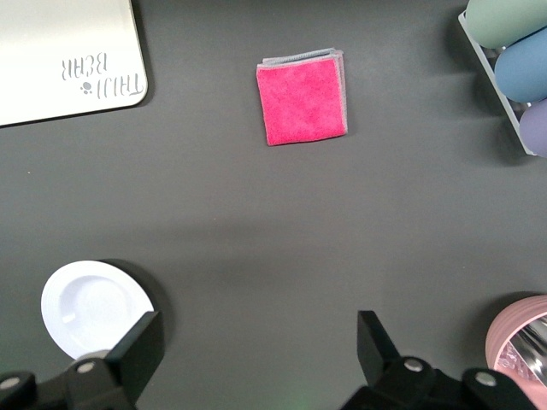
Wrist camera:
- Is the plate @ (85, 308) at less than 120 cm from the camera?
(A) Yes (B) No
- (A) Yes
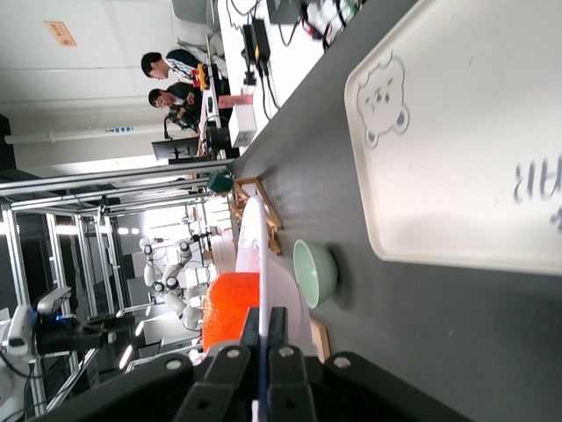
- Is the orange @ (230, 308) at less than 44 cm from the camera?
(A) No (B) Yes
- (B) Yes
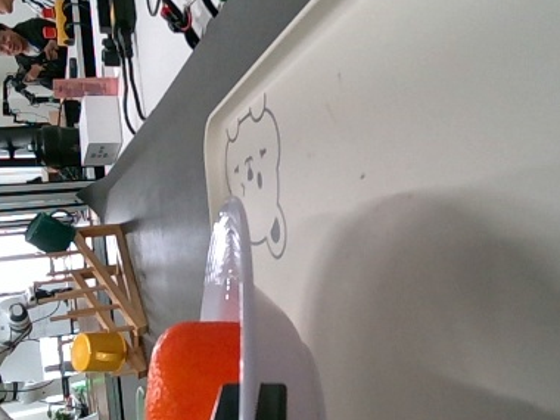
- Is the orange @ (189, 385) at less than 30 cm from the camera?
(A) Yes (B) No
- (A) Yes
